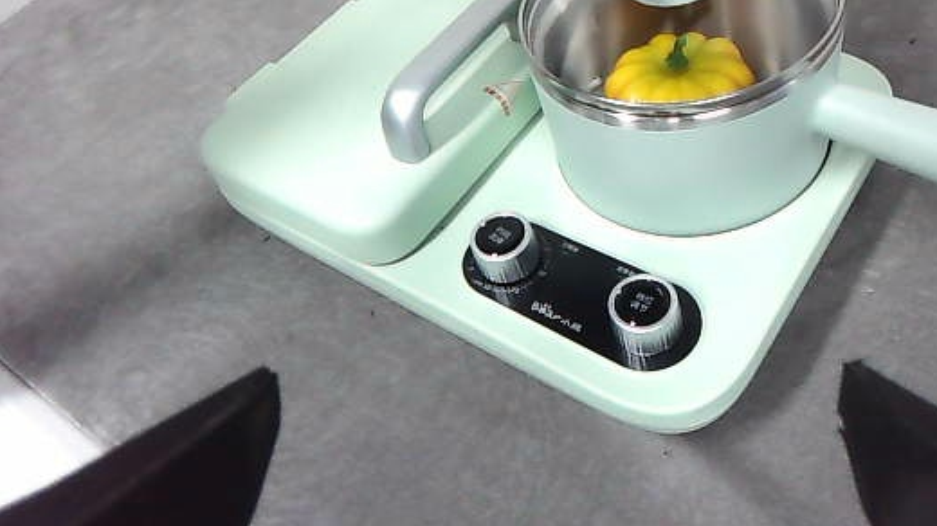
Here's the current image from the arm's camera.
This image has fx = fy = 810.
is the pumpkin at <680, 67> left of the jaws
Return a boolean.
False
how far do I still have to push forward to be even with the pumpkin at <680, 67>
I'd say 0.315 m.
